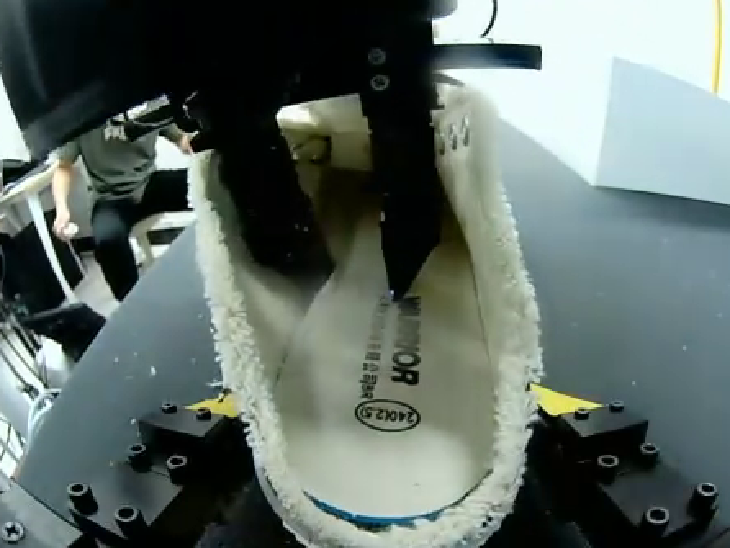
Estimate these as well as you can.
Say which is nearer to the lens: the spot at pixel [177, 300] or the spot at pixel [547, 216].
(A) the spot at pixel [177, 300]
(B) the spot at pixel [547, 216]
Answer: A
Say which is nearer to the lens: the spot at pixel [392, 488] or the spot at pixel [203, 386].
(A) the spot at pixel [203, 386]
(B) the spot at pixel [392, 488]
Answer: B
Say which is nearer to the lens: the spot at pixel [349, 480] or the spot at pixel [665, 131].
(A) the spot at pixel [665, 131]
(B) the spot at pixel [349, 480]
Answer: B
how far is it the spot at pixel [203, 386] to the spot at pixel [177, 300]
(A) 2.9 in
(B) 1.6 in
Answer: A
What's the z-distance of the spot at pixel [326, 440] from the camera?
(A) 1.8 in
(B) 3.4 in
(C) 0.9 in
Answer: B
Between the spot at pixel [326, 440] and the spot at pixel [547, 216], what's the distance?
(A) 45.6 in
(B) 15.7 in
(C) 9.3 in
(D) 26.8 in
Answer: C
